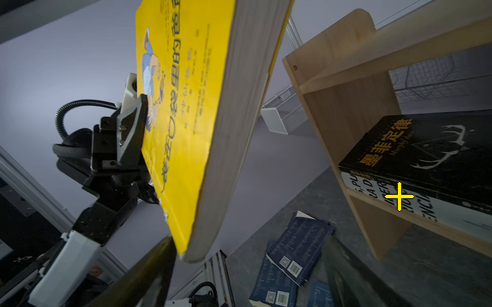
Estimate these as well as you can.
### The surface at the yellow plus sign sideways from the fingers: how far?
About 22.5 centimeters to the right.

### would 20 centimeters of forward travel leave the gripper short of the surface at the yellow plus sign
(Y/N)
N

